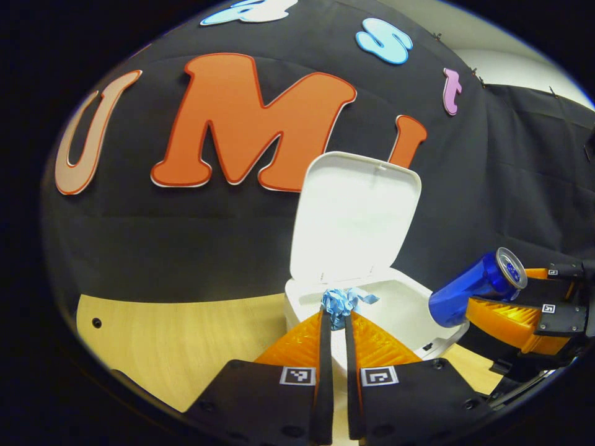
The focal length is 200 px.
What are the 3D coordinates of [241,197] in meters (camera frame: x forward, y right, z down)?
(0.361, -0.107, -0.054)

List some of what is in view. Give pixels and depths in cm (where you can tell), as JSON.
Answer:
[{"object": "light wooden table", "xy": [188, 335], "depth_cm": 31.6}, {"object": "can", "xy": [476, 286]}, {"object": "crumpled blue paper", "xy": [343, 301]}, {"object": "white desktop bin", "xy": [402, 313]}]

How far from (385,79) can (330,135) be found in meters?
0.253

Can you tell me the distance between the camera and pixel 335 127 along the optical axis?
35.1 centimetres

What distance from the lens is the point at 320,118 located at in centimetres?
33.5

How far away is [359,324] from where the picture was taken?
4.58 inches

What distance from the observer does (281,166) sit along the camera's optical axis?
35.3 centimetres

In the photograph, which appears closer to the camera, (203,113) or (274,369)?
(274,369)

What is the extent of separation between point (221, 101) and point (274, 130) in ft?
0.385

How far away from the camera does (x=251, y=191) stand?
366mm

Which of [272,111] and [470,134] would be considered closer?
[272,111]

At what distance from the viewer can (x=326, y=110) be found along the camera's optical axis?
0.331 meters

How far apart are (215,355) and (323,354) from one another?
355 millimetres

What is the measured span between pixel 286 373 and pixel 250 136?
34.7 centimetres

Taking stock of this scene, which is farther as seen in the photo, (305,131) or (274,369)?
(305,131)

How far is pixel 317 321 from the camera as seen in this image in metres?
0.126

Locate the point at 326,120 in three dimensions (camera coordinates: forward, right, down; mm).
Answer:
(342, 48, -231)

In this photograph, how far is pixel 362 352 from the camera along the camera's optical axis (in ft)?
0.274
